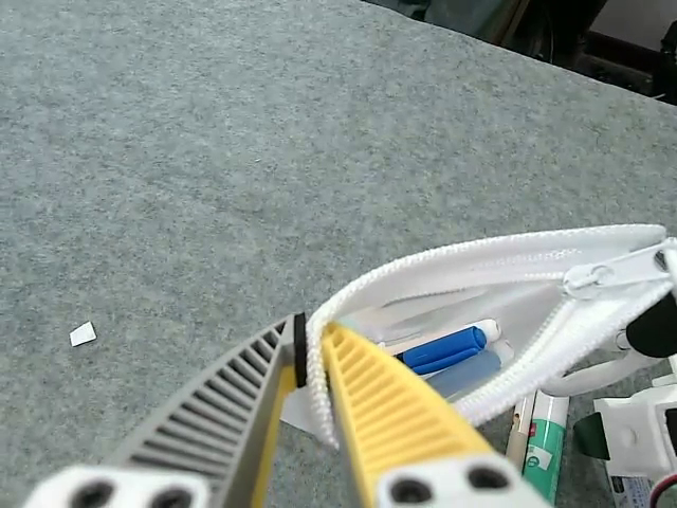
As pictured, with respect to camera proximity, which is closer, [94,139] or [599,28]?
[94,139]

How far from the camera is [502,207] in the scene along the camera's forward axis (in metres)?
0.395

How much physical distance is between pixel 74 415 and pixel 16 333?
0.067 meters

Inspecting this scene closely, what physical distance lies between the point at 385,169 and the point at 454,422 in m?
0.325

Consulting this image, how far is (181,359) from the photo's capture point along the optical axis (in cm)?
30.9

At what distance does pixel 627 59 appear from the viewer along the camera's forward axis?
4.972 feet

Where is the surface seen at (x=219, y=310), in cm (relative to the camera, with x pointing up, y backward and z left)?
(-4.2, -32.7, 7.3)

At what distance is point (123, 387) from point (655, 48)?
5.933ft

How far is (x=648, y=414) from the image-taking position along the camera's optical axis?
22.1 centimetres

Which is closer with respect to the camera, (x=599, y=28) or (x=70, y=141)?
(x=70, y=141)

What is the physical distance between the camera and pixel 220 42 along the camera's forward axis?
444mm

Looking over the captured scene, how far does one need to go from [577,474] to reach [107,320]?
31.9 centimetres

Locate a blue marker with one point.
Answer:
(444, 347)

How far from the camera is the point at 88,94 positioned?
0.397 metres

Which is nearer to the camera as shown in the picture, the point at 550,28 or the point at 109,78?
the point at 109,78

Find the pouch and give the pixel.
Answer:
(476, 259)

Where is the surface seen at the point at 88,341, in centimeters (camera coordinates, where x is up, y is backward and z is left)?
(-5.9, -30.8, 15.3)

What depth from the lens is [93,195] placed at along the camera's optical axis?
1.164 ft

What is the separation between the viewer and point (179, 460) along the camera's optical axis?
82mm
